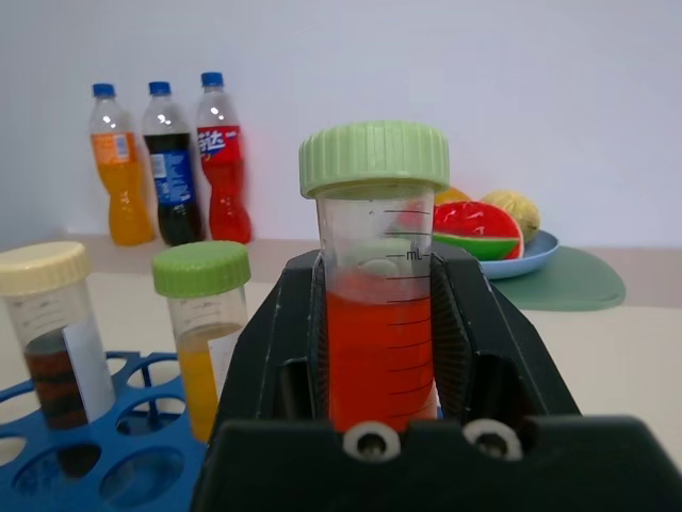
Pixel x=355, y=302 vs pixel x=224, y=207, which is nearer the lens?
pixel x=355, y=302
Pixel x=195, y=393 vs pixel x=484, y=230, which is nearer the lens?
pixel x=195, y=393
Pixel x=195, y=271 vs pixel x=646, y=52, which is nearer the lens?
pixel x=195, y=271
